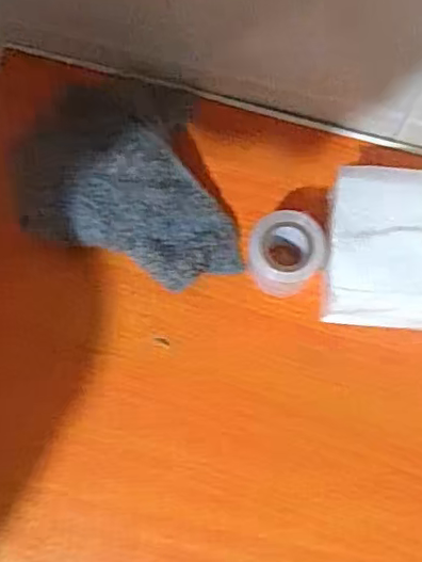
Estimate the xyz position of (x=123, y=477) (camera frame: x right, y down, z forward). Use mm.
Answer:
(-54, 121, 378)

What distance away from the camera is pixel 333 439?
0.379 meters

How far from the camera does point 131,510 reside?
1.229ft

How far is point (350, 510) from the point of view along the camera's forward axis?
369 millimetres

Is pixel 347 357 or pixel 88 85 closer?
pixel 347 357

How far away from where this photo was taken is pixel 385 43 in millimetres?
346

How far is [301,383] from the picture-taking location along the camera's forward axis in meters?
0.388

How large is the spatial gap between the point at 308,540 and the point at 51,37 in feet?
1.233

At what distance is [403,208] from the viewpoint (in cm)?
36.8

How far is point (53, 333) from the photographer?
1.308 ft

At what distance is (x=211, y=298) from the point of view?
1.320ft

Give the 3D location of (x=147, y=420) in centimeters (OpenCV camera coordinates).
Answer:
(-4.0, 8.8, 38.7)

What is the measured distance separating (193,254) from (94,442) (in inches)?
5.21

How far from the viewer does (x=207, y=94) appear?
17.21 inches

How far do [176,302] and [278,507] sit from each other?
0.144 metres

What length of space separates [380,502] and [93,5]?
0.357m

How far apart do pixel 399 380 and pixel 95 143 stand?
0.810 ft

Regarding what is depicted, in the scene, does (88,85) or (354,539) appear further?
(88,85)

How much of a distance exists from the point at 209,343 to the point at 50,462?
12.2 cm

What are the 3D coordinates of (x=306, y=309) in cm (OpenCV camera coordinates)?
(6.3, 1.9, 39.6)

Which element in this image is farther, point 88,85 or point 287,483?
point 88,85
